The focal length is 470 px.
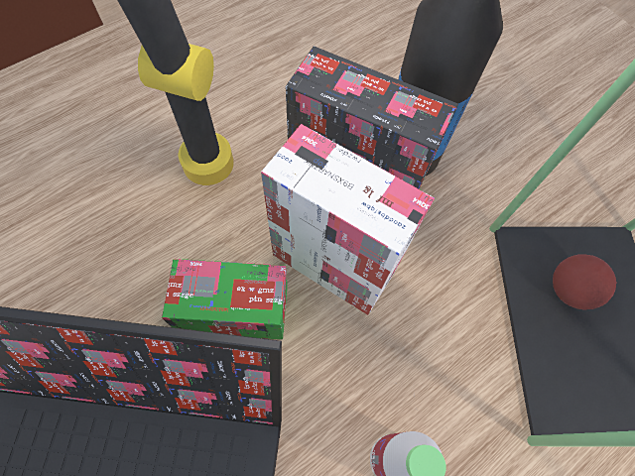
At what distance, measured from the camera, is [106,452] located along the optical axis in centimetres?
49.6

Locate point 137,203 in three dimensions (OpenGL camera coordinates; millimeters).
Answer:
(-244, 46, -632)

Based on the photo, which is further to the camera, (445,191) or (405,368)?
(445,191)

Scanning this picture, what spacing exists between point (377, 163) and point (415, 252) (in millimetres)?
169

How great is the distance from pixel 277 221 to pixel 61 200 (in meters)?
0.332

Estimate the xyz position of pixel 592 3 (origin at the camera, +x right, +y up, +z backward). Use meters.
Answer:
(0.485, 0.413, -0.822)

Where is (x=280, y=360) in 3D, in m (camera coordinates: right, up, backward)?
(-0.030, -0.098, -0.372)

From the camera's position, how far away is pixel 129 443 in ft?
1.640

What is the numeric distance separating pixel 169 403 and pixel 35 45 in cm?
135.1

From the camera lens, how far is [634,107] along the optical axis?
2.391 ft

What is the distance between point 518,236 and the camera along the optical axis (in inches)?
24.49

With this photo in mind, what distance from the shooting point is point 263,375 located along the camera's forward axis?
1.305ft

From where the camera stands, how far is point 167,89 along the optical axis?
48.6 cm

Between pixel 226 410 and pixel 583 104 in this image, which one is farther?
pixel 583 104

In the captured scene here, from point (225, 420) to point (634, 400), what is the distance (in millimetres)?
469

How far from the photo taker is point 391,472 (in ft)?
1.345

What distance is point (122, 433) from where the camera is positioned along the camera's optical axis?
0.504m

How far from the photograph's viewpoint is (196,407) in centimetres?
48.5

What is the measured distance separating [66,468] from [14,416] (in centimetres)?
8.5

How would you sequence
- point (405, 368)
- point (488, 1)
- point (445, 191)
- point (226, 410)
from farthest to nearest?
point (445, 191) > point (405, 368) > point (226, 410) > point (488, 1)

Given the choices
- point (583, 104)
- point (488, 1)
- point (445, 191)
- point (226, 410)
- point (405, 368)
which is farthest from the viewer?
point (583, 104)

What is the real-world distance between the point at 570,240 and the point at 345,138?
35.3 centimetres

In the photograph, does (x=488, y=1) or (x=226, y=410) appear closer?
(x=488, y=1)
